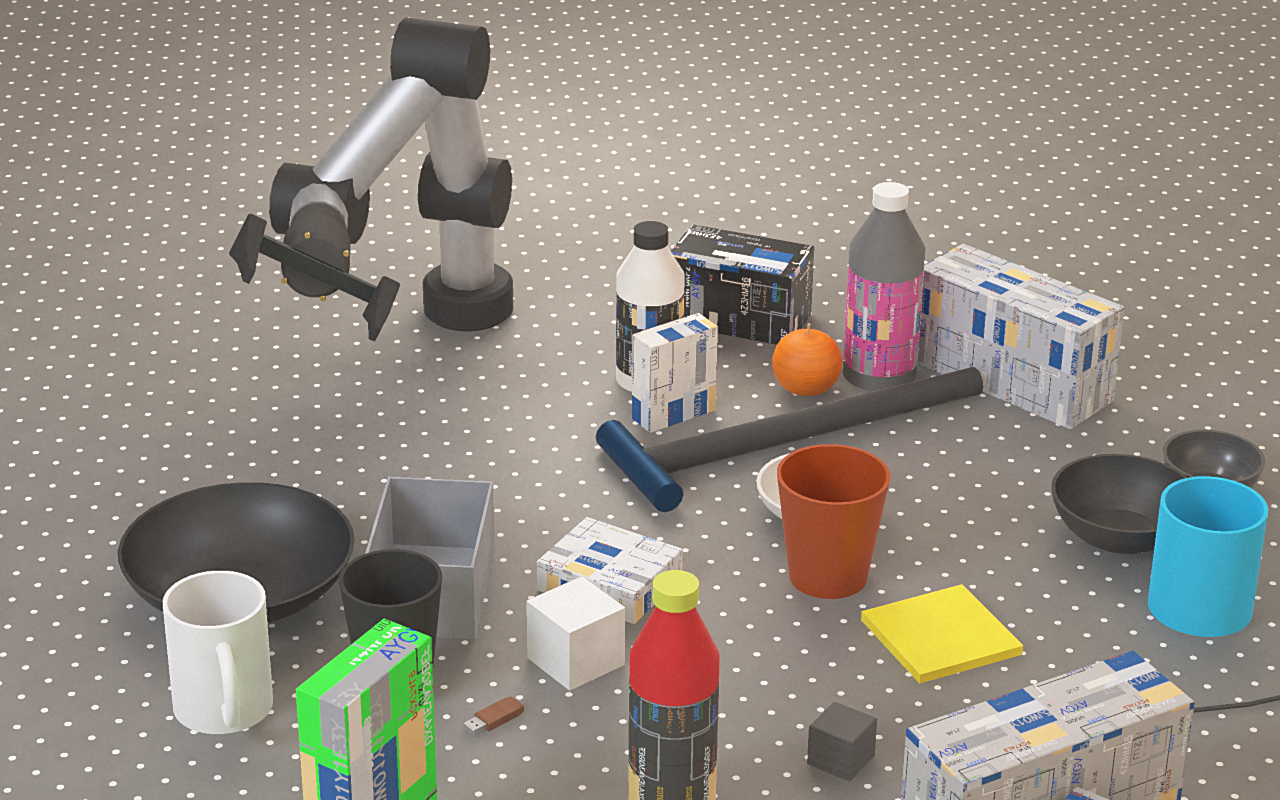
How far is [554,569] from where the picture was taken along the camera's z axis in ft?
6.710

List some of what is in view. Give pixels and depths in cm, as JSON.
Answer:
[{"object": "bowl", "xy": [240, 539], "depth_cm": 210.6}, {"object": "USB stick", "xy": [494, 715], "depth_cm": 191.7}]

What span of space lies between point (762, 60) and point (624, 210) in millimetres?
404

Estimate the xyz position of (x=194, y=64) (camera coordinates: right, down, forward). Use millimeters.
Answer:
(-489, -368, 2935)

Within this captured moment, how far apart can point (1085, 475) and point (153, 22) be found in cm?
135.3

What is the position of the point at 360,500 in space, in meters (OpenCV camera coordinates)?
(-0.227, 0.082, 2.175)

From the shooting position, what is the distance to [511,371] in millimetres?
2358

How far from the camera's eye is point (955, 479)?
87.02 inches

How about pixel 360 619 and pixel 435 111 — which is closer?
pixel 360 619

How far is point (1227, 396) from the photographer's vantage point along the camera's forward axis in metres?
2.331

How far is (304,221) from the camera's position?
216.8cm

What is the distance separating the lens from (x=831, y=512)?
6.579 feet

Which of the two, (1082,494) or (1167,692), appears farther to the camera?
(1082,494)

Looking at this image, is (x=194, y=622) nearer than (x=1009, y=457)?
Yes

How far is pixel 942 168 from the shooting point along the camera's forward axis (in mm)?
2723

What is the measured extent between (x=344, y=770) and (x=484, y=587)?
395mm

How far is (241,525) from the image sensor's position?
2111mm

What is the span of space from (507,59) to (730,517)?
0.951m
